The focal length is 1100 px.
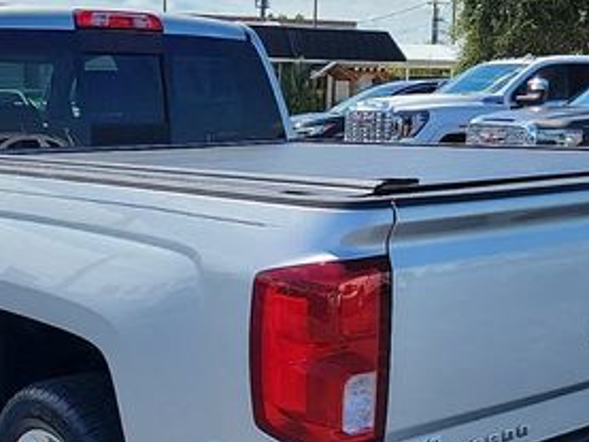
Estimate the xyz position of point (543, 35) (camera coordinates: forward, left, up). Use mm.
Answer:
(34693, -7471, 5553)

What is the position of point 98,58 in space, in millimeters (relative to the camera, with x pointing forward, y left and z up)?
(4828, 849, 701)

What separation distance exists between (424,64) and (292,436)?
168 feet

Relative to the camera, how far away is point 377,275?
243 centimetres

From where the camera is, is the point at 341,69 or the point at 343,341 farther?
the point at 341,69

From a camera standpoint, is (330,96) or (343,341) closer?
(343,341)

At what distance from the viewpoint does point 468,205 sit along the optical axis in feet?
8.65

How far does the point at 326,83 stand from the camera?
43433 mm

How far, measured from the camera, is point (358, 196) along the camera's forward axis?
8.23 ft

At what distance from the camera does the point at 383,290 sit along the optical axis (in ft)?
8.02

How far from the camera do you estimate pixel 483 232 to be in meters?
2.66

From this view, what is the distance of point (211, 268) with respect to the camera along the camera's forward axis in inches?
102

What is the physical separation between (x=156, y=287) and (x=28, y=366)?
111cm

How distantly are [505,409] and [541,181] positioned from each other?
0.61 metres

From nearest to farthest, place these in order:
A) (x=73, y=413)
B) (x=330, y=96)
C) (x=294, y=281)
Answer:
1. (x=294, y=281)
2. (x=73, y=413)
3. (x=330, y=96)

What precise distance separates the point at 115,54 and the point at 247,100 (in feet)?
2.62

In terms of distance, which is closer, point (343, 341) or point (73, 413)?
point (343, 341)

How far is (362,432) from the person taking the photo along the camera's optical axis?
2462 mm

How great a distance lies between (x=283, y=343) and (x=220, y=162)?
5.32ft

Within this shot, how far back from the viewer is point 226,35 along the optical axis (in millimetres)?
5345

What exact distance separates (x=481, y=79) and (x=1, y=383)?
15.5 metres

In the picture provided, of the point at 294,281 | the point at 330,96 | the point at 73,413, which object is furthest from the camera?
the point at 330,96

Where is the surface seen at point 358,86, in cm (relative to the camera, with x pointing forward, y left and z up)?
(4600, -255, 544)
